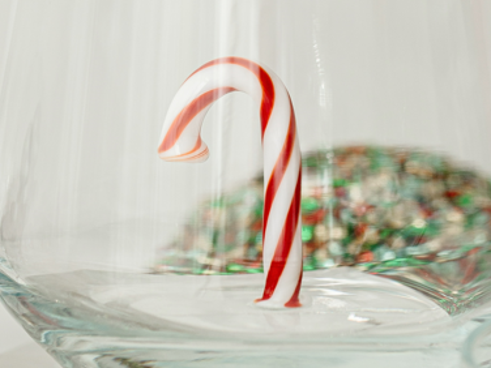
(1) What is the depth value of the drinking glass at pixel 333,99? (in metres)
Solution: about 0.333 meters
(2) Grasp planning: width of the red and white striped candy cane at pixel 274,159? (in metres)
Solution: about 0.021 meters
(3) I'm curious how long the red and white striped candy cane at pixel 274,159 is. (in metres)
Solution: about 0.039 meters
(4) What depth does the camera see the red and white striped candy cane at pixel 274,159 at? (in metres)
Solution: about 0.336 meters
